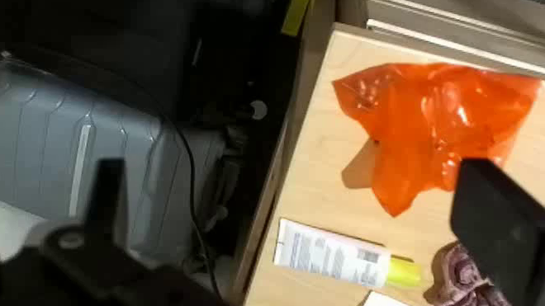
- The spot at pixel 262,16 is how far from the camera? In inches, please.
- I'd say 44.5 in.
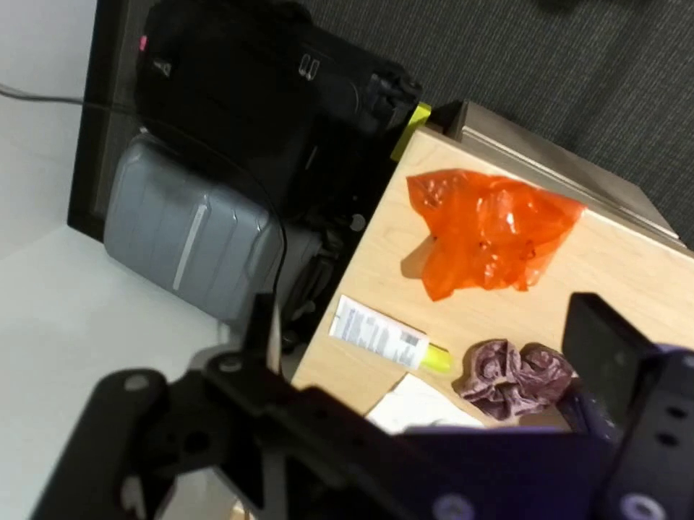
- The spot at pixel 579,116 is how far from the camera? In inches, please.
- I'd say 46.2 in.
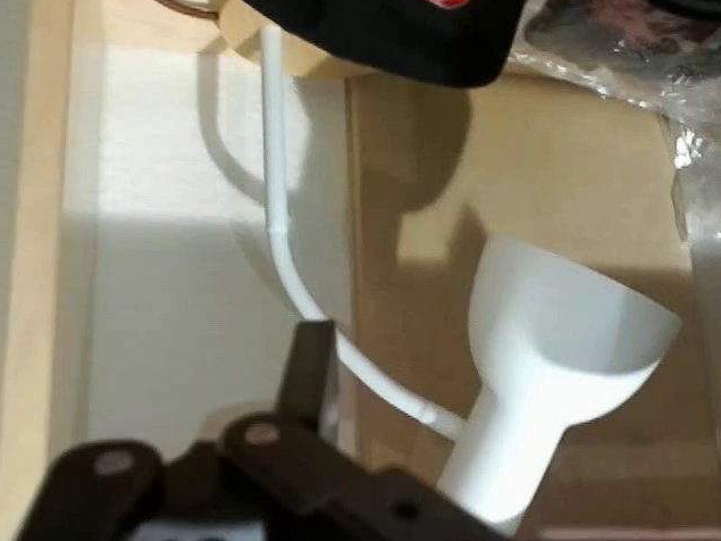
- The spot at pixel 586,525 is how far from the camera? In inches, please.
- I'd say 24.2 in.
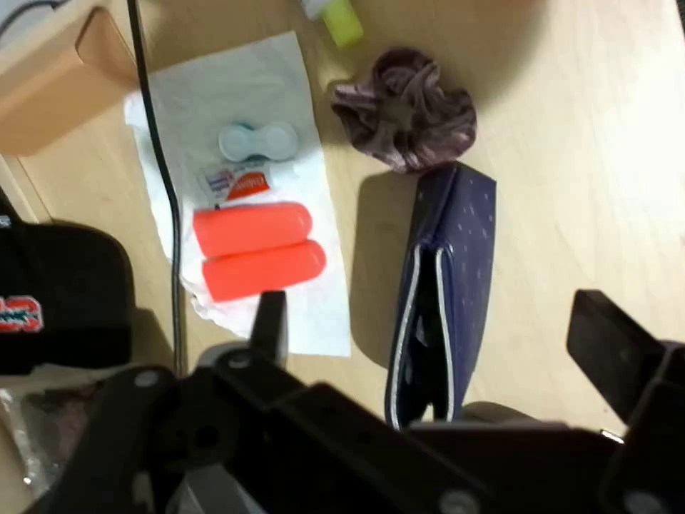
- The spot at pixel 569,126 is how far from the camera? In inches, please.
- I'd say 14.4 in.
